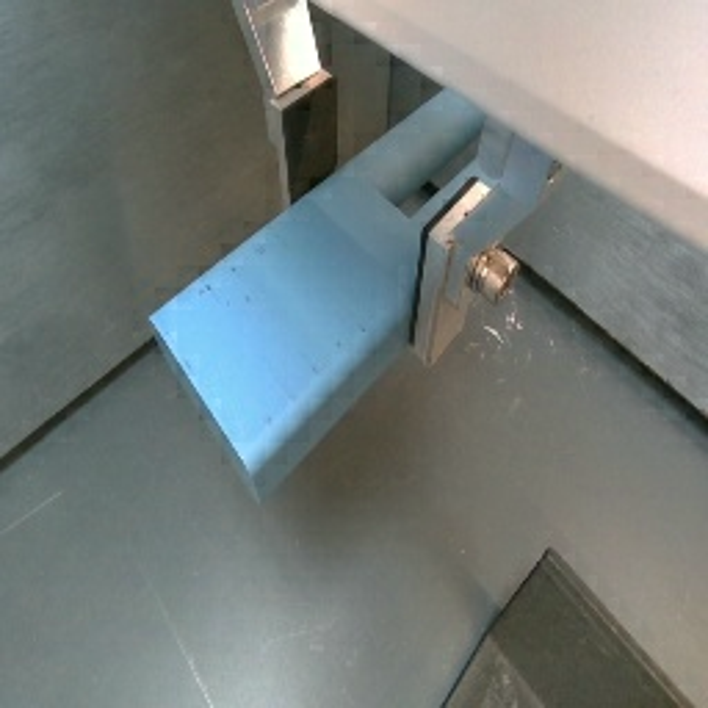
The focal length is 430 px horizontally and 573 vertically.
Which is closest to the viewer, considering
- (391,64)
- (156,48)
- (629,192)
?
(629,192)

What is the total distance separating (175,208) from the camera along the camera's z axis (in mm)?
252

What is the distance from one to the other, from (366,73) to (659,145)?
0.29m

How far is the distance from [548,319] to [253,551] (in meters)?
0.20

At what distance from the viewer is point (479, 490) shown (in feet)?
0.73

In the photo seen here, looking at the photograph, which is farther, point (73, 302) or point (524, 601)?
point (73, 302)

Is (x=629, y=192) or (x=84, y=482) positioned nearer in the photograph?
(x=629, y=192)

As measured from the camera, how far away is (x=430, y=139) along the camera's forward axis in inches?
6.66

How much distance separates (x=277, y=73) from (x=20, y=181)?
0.539ft

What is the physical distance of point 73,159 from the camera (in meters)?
0.23

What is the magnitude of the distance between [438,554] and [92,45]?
265 mm

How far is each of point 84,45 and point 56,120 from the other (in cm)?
3.3

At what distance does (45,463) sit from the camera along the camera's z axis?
22.7cm

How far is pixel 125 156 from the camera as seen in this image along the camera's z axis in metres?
0.24

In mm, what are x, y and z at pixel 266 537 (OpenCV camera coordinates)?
(-39, 68, 212)

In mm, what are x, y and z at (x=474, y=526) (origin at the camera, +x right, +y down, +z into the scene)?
(64, 65, 214)

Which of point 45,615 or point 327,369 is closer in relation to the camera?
point 327,369

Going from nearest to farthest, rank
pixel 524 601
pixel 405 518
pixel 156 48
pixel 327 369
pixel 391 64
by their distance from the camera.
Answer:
pixel 327 369, pixel 524 601, pixel 405 518, pixel 156 48, pixel 391 64

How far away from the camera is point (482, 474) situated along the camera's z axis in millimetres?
226

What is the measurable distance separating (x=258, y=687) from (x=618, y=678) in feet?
0.47

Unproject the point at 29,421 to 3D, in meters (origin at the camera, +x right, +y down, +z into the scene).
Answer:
(-0.166, 0.027, 0.224)

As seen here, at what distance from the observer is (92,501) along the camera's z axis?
218 mm

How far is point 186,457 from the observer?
9.01 inches
